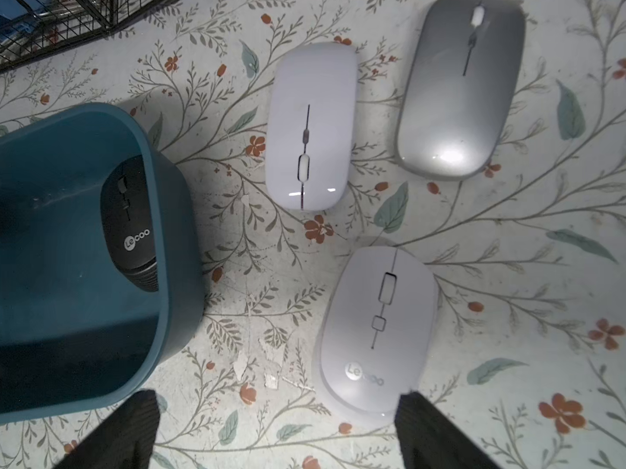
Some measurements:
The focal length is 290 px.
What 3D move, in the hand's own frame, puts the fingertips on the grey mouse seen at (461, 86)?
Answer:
103 mm right, then 88 mm up, then 126 mm forward
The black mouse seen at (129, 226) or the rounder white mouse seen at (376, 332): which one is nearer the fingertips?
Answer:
the rounder white mouse
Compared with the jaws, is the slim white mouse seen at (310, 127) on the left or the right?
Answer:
right
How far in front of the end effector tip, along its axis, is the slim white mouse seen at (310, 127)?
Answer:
137 mm
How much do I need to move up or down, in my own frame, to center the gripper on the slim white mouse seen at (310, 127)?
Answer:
66 mm up
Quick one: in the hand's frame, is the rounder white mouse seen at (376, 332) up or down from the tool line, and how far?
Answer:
25 mm down
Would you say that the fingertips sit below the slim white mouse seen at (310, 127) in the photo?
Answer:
yes
